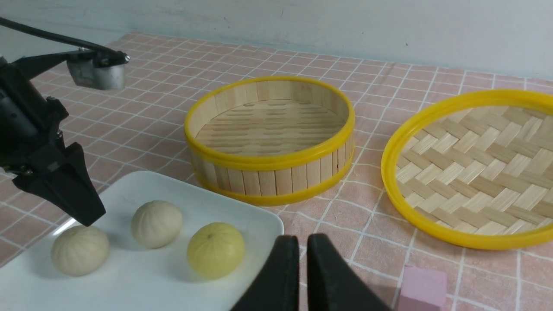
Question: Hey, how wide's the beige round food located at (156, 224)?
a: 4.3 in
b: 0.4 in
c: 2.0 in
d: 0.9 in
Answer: c

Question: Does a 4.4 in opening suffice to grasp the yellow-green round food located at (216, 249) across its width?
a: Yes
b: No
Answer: a

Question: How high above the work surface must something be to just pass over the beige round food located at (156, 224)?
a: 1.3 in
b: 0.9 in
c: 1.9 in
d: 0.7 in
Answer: c

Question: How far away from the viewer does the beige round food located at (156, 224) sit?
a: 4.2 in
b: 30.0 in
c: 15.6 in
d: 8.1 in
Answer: c

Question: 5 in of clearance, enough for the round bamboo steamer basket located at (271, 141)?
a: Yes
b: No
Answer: b

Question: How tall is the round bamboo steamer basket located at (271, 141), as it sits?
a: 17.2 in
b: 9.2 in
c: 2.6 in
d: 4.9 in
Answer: c

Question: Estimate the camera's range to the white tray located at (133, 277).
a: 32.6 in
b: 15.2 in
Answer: b

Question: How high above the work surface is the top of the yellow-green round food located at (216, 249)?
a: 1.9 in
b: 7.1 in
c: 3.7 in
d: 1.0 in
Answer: a

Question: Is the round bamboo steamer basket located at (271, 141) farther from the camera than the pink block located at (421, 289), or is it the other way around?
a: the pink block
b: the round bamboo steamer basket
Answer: b

